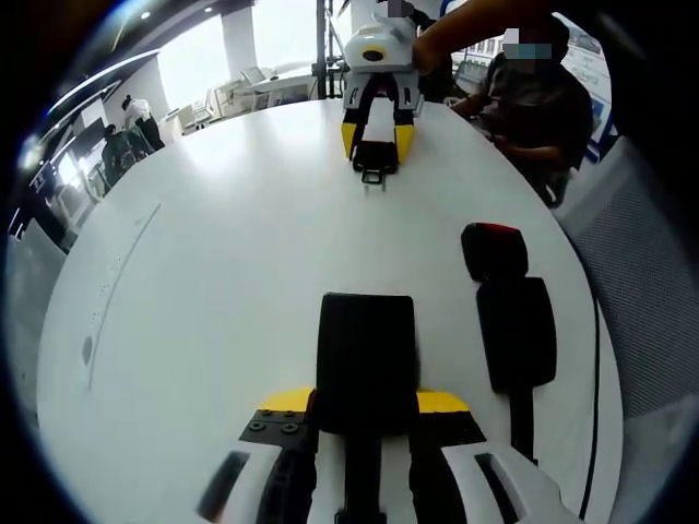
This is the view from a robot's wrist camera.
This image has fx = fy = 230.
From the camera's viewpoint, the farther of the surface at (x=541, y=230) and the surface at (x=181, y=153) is the surface at (x=181, y=153).
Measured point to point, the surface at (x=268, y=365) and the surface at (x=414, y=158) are 0.284 meters apart.
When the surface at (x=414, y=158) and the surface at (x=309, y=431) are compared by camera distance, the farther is the surface at (x=414, y=158).
